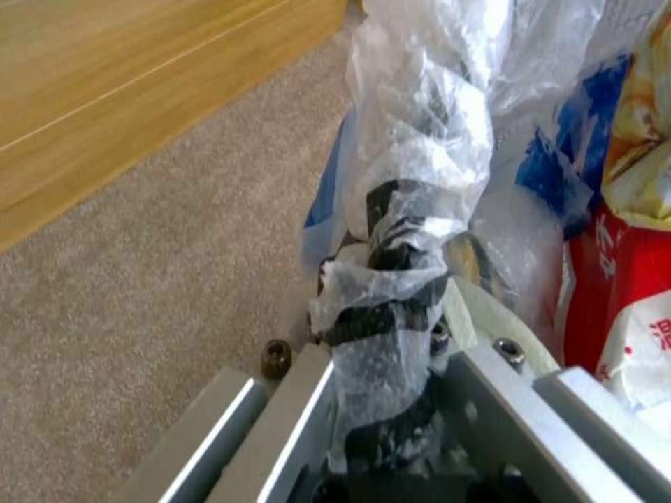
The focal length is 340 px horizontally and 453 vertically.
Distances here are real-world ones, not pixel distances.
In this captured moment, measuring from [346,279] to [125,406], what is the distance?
0.31 meters

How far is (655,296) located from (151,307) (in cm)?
39.3

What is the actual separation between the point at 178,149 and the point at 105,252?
0.441 ft

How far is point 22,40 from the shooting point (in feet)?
0.89

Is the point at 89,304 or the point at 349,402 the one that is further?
the point at 89,304

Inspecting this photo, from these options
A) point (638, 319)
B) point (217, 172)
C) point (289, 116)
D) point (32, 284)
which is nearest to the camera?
point (638, 319)

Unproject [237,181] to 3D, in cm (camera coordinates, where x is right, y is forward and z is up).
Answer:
(-12.7, 44.7, 7.1)

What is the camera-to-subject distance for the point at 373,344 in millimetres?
93

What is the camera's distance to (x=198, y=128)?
1.516ft

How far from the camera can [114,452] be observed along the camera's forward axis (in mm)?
302

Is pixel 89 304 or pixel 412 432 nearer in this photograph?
pixel 412 432

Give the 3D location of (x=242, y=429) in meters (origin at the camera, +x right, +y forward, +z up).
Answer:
(-0.022, 0.082, -0.032)

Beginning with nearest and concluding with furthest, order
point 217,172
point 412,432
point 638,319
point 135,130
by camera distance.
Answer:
point 412,432 → point 638,319 → point 135,130 → point 217,172

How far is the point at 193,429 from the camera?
2.95 inches

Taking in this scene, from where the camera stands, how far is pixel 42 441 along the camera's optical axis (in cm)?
29.1

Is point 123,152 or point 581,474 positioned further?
point 123,152

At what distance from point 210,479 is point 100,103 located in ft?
1.23

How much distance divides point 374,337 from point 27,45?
0.35 meters

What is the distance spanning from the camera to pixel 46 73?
0.963 feet

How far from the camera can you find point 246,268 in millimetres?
405

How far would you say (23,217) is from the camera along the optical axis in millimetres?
335

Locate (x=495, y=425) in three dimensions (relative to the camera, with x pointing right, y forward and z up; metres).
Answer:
(0.039, 0.080, -0.031)

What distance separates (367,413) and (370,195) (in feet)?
0.16
